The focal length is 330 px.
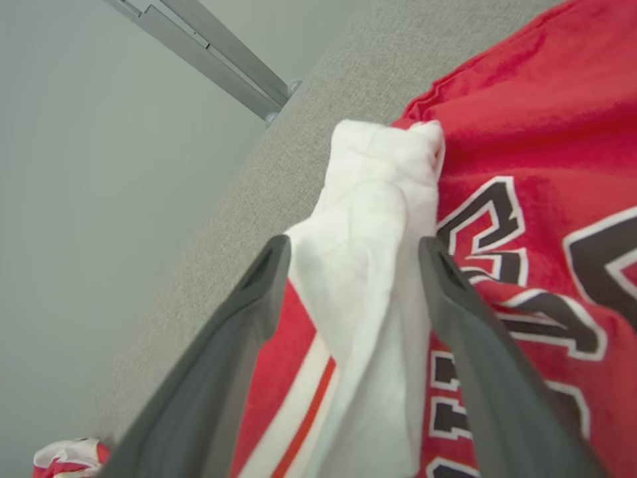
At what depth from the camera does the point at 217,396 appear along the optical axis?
0.07m

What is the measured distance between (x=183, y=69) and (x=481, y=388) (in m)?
0.57

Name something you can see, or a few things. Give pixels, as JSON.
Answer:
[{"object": "folded white sleeve", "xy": [371, 219]}]

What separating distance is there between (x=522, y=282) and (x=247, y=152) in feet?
1.90

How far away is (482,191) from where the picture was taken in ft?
0.40

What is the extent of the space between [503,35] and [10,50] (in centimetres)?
55.8

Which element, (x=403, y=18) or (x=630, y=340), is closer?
(x=630, y=340)

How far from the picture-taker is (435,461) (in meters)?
0.10

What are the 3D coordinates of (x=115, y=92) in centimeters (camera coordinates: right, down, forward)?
(-29.5, -21.3, 47.6)

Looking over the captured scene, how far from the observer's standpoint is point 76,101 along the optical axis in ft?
1.52

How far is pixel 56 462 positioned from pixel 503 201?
1.154ft

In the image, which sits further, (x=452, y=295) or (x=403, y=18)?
(x=403, y=18)

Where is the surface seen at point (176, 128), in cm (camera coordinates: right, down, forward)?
(-23.2, -18.1, 53.8)

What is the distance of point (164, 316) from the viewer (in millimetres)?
287

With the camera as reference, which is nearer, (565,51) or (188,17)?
(565,51)

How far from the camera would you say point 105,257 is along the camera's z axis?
1.967ft

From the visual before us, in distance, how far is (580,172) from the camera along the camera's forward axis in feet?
0.32

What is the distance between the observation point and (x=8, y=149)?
45.7 cm
